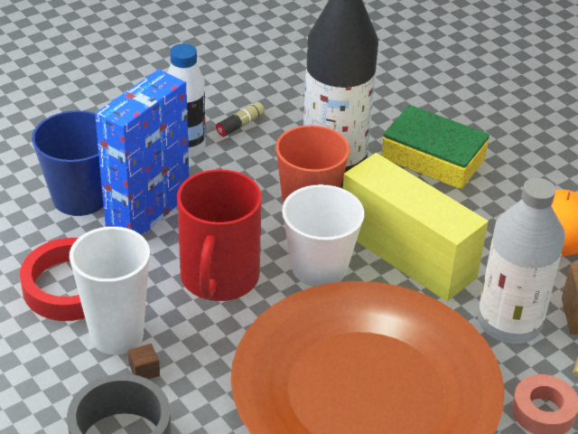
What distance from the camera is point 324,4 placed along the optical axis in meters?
1.698

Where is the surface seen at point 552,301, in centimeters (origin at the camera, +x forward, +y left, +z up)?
(127.6, -27.7, -8.9)

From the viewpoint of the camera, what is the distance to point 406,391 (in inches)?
46.16

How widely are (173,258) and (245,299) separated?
9.9 centimetres

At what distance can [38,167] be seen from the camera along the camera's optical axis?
1.412 metres

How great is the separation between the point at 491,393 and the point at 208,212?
1.158ft

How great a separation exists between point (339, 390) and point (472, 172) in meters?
0.371

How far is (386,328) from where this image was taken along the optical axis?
123.1cm

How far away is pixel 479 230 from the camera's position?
48.77 inches

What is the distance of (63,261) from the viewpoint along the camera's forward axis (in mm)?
1295

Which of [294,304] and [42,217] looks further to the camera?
[42,217]

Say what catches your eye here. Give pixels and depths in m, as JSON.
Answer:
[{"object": "battery", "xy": [239, 118], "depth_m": 1.467}]

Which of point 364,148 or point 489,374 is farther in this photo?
point 364,148

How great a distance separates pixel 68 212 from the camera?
4.423 ft

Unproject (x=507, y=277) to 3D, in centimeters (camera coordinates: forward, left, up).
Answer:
(117.6, -21.2, -5.8)

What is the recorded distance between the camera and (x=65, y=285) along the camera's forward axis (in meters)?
1.270

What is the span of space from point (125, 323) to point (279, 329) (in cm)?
15.6
